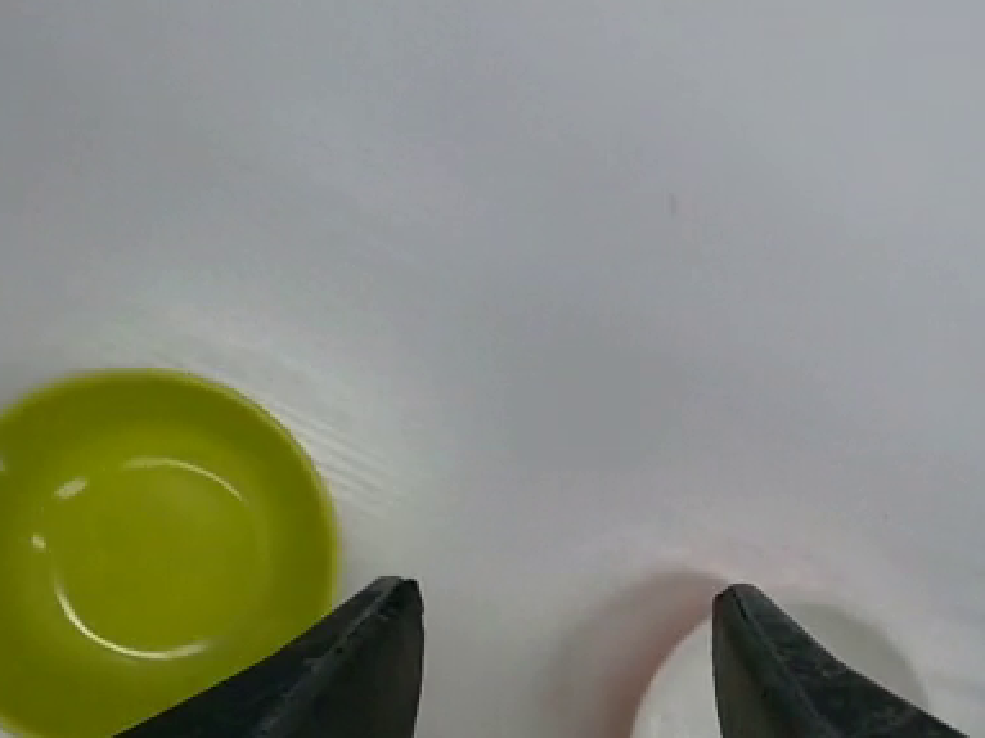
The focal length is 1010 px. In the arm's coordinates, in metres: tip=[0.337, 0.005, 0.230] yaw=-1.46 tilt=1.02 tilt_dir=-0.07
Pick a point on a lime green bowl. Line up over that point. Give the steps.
Lime green bowl: pixel (127, 541)
Where the gripper would land: (417, 589)
Offset right in the picture ≈ -0.094 m
Offset up in the picture ≈ 0.015 m
Picture right, in the arm's axes = (cos(yaw), sin(yaw)) = (cos(-1.46), sin(-1.46)) = (0.111, -0.994)
Picture up, in the arm's axes = (-sin(yaw), cos(yaw)) = (0.994, 0.111)
Move = offset right × picture right + offset up × picture up = -0.094 × (0.111, -0.994) + 0.015 × (0.994, 0.111) = (0.004, 0.095) m
Target = tip + move = (0.337, 0.005) + (0.004, 0.095) = (0.341, 0.100) m
Length of the move = √(0.004² + 0.095²) = 0.095 m
Already lined up (within 0.02 m)? 0.095 ≥ 0.02, so no
